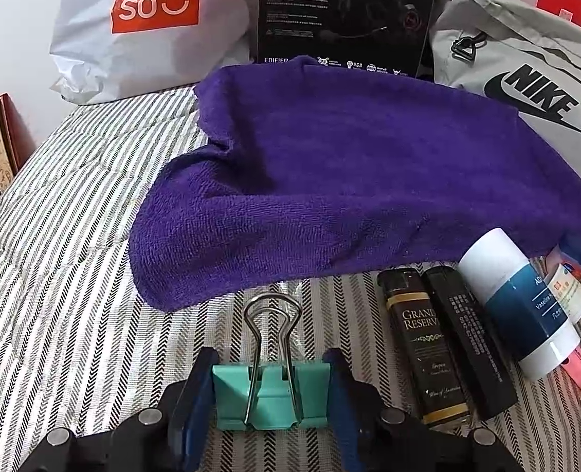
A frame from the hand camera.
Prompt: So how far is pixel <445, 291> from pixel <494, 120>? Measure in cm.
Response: 27.4 cm

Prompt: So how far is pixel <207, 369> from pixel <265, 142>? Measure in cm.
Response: 17.0 cm

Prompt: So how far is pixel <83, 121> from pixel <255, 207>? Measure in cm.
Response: 27.8 cm

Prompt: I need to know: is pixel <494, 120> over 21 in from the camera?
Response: no

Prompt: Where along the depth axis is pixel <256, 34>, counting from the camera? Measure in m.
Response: 0.331 m

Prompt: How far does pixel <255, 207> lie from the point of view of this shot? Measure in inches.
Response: 4.9 in

